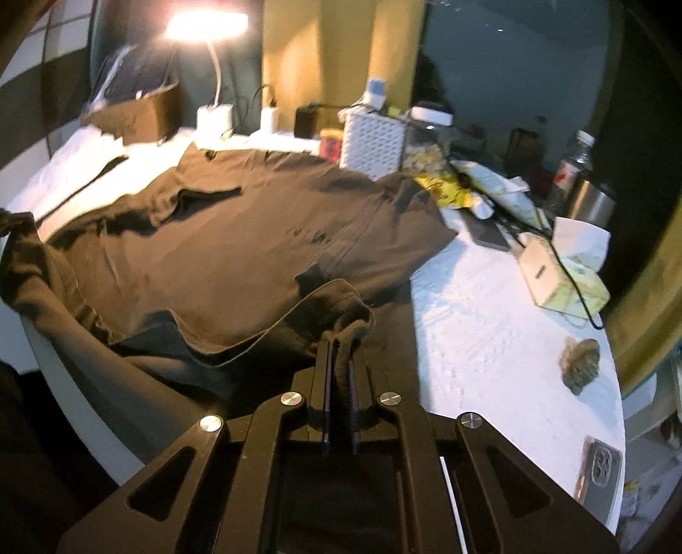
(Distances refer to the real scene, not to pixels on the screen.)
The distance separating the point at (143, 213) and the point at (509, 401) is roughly 17 inches.
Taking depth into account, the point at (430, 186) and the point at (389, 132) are 4 inches apart.
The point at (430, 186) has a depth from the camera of 14 inches.
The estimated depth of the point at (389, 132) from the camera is 14 inches.
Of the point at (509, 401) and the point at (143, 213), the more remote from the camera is the point at (143, 213).
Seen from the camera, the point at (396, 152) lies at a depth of 14 inches.
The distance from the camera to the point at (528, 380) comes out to 7 inches.
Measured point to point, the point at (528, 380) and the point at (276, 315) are 9 inches apart.
